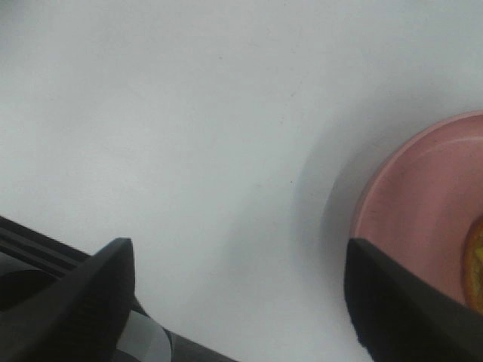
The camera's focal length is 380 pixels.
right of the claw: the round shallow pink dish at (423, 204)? yep
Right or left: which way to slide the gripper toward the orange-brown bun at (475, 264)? right
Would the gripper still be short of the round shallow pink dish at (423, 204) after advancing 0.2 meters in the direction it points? nope
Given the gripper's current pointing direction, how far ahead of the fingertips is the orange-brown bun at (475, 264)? 0.10 meters
